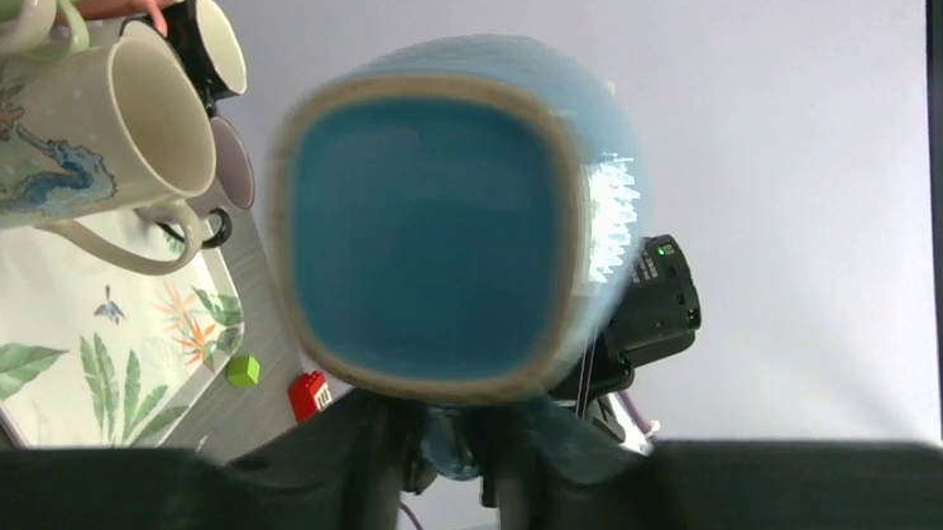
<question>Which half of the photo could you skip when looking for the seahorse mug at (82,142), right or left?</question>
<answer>right</answer>
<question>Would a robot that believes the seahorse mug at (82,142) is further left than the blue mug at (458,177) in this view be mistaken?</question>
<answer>no</answer>
